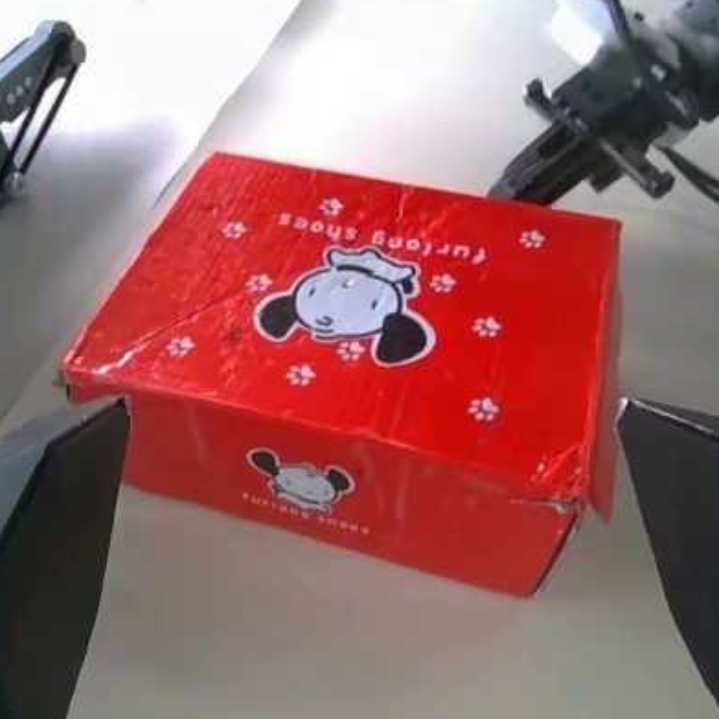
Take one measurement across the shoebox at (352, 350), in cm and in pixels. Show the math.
Physical size ≈ 17.0 cm
Edge pixels: (320, 539), (382, 180)
Size in the image = √((382 − 320)² + (539 − 180)²) = 364 px
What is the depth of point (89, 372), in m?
0.287
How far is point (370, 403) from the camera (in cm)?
27.2
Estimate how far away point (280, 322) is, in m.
0.298
